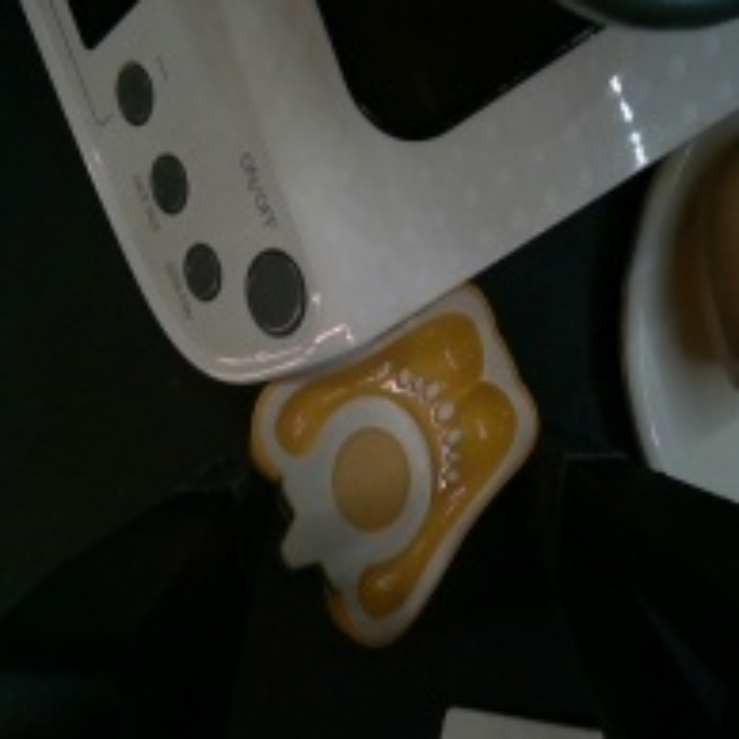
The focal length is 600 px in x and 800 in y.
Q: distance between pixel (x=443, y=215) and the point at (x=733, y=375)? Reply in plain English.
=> Somewhere around 6.5 centimetres.
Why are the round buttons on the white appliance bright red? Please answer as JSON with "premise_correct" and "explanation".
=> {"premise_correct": false, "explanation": "The round buttons on the white appliance are dark grey, not bright red."}
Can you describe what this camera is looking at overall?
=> It's a dim close-up of a dark surface with a glossy white appliance at the top that has round grey buttons. Tucked against the appliance's corner is a yellow and white object shaped like a slice of toast with a fried egg design. Part of a rounded white dish or similar item shows at the right edge, and dark gripper fingers appear on both sides.
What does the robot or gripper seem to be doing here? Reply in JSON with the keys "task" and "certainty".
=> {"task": "probably reaching for, or just having placed, the toast-shaped object beside the white appliance", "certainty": "low, since a single image doesn't show which"}
